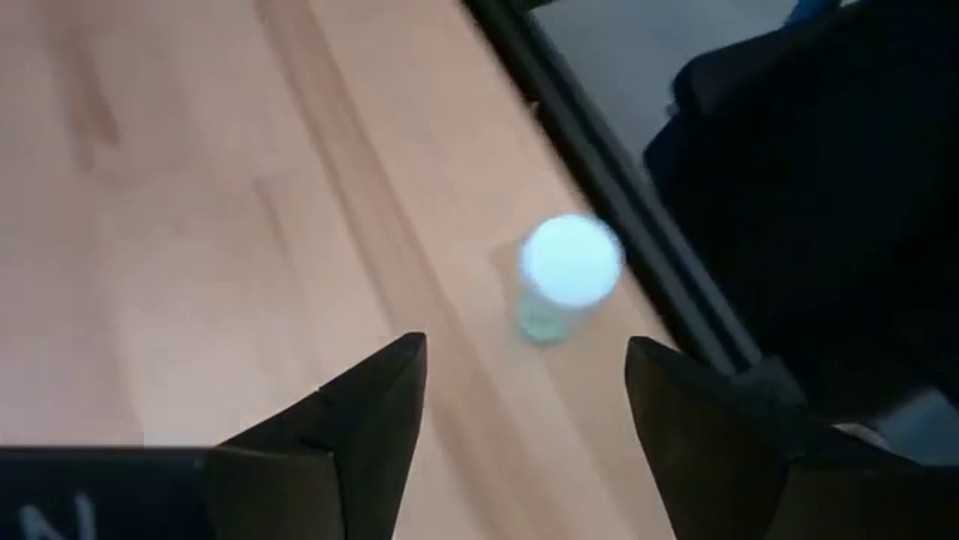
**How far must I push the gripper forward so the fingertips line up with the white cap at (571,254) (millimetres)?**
31

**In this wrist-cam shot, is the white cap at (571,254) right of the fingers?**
yep

